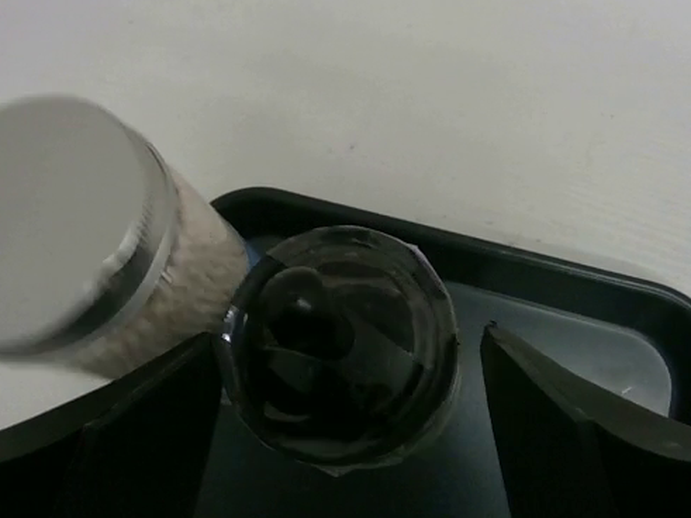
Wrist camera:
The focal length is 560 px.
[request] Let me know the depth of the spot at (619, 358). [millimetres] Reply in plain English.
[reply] Seen from the camera, the spot at (619, 358) lies at a depth of 230 millimetres.
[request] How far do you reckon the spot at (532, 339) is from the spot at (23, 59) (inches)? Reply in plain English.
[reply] The Euclidean distance from the spot at (532, 339) to the spot at (23, 59) measures 12.8 inches.
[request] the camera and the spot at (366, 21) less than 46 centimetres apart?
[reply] Yes
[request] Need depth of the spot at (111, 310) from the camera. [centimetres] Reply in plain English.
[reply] Seen from the camera, the spot at (111, 310) lies at a depth of 11.1 centimetres.
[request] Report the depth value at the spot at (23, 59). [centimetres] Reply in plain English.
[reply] In this image, the depth of the spot at (23, 59) is roughly 33.3 centimetres.
